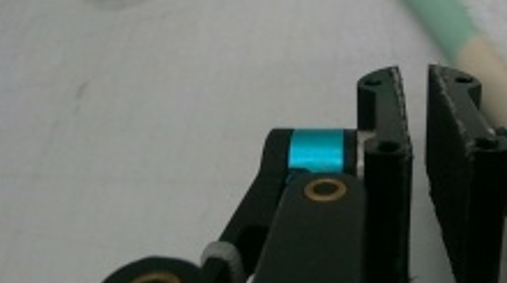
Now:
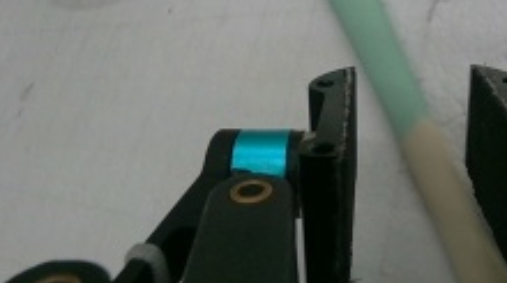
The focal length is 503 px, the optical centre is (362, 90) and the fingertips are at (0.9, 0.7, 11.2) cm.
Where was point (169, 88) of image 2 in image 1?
[217, 62]
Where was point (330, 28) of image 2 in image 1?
out of view
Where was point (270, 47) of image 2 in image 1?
[313, 5]
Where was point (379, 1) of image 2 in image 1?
out of view
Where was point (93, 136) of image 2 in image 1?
[147, 120]
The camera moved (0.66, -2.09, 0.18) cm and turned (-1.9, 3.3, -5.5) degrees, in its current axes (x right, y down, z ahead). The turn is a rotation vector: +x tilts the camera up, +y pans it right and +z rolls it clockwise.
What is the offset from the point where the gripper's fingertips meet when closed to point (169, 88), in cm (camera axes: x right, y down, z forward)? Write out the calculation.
Match in image 1: (217, 62)
Lens distortion: small
With the camera's turn undone = (217, 62) rotated by (1.9, -3.3, 5.5) degrees = (189, 29)
Disparity in y = 29 - 88 = -59 px
Pixels from centre = 29 - 90 = -61 px
Depth = (focal length * move down - pixels from centre * move ahead) / disparity = (503 * (-2.09) - (-61) * 0.18) / (-59) = (-1051.27 - (-10.98)) / (-59) = -1040.29 / (-59) = 17.6 cm
Right of the camera = (x - centre x) * depth / focal length = (169 - 362) * 17.6 / 503 = -6.8 cm
Down from the camera = (y - centre y) * depth / focal length = (88 - 90) * 17.6 / 503 = -0.1 cm
Offset = (right, down, depth) - fingertips = (-6.8, -0.1, 17.6) - (0.9, 0.7, 11.2) = (-7.7, -0.8, 6.4) cm
Would closing now pinch that exact spot? no
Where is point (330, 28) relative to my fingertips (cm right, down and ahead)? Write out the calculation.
Match in image 1: out of view, so can't triangulate
Depth ≈ 15.1 cm
Right of the camera = (x - centre x) * depth / focal length = (330 - 362) * 15.1 / 503 = -1.0 cm
Down from the camera = (y - centre y) * depth / focal length = (28 - 90) * 15.1 / 503 = -1.9 cm
Offset = (right, down, depth) - fingertips = (-1.0, -1.9, 15.1) - (0.9, 0.7, 11.2) = (-1.9, -2.6, 3.9) cm
Would closing now pinch that exact spot? no
